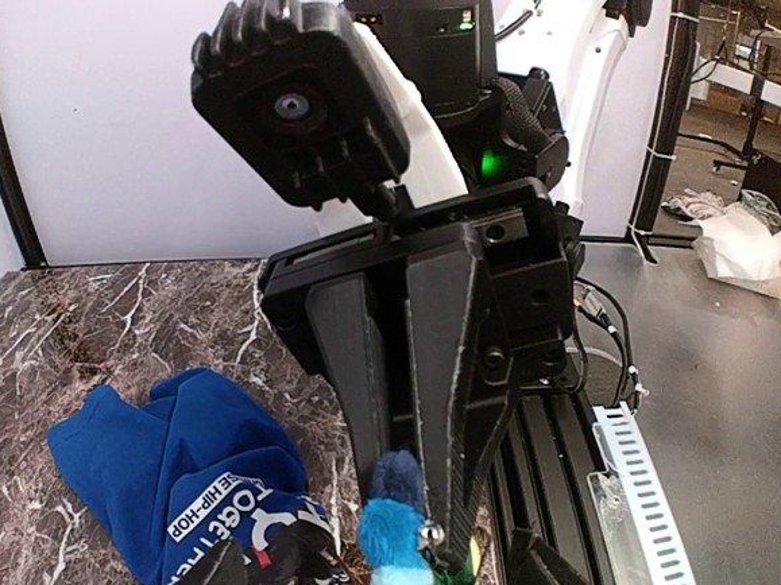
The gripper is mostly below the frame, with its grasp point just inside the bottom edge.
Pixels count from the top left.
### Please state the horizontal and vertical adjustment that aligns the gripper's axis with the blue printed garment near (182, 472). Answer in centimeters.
left by 12.7 cm, down by 13.3 cm

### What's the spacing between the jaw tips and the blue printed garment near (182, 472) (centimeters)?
24.9 cm

